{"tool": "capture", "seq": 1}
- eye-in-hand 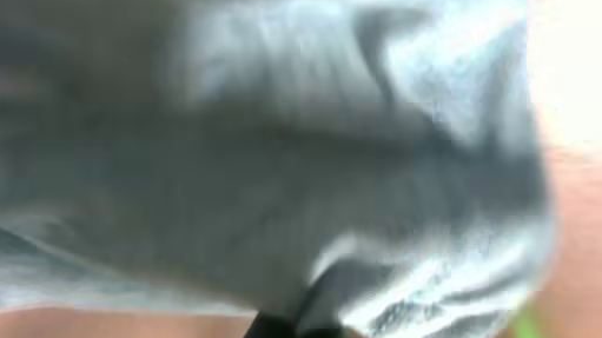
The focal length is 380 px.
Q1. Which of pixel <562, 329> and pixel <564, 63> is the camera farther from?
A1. pixel <562, 329>

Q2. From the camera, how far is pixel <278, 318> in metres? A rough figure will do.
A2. 0.07

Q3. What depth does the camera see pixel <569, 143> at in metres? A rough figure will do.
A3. 0.09

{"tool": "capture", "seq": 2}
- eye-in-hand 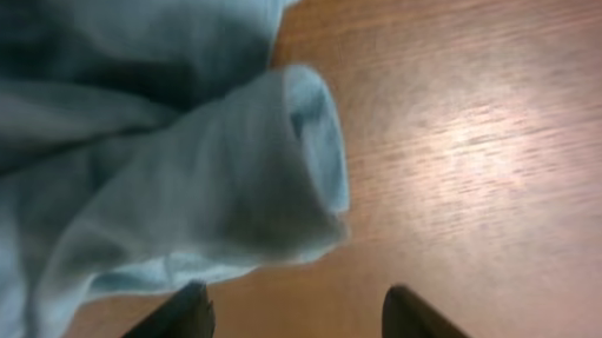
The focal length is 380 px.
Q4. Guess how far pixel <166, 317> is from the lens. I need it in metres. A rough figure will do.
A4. 0.07

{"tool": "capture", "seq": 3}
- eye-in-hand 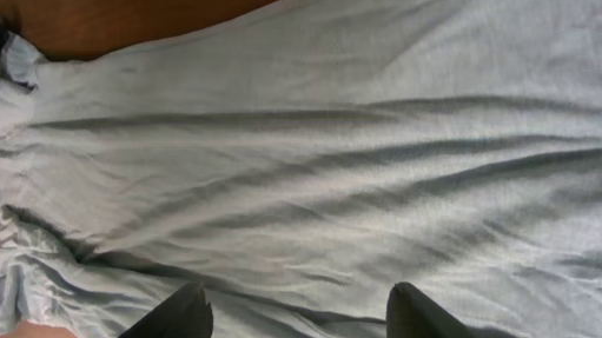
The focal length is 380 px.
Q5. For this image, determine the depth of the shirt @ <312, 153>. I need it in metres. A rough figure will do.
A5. 0.22

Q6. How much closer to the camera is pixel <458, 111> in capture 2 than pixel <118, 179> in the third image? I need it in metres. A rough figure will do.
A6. 0.20

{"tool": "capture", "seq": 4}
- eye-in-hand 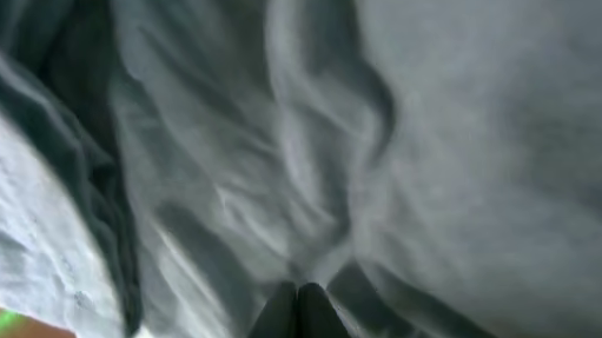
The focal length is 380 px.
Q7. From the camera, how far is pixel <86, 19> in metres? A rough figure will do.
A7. 0.16

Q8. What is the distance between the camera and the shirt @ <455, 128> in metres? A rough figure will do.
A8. 0.11

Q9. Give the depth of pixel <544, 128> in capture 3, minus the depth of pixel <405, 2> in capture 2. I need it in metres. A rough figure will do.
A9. 0.06

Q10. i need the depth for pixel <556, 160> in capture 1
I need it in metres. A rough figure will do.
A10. 0.10

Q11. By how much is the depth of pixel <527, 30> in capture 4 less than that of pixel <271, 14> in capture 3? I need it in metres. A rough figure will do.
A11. 0.12

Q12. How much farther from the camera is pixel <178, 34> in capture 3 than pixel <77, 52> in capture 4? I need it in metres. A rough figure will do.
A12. 0.09

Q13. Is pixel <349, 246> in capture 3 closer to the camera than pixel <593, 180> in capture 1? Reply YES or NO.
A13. NO.

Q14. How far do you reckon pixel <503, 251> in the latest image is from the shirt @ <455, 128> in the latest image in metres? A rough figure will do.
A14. 0.04

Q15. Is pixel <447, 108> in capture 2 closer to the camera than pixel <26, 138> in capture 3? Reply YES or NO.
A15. YES.

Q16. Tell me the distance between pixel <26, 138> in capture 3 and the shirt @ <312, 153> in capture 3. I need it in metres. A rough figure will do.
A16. 0.34

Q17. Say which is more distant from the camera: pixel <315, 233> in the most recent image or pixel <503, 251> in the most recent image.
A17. pixel <315, 233> in the most recent image

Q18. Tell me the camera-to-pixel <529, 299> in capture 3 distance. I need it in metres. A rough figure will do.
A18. 0.17

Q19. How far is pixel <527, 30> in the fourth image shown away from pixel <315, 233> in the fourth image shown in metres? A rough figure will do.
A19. 0.09

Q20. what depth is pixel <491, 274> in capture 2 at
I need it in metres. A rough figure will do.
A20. 0.16

